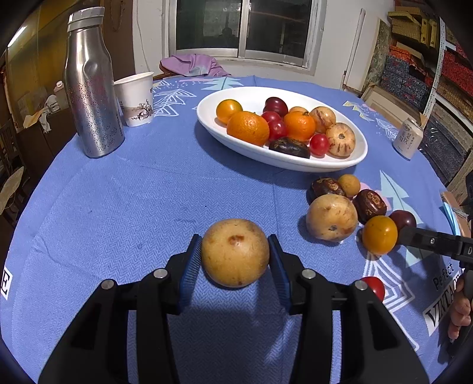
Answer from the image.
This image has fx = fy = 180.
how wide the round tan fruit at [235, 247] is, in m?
0.04 meters.
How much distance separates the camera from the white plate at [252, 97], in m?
0.31 meters.
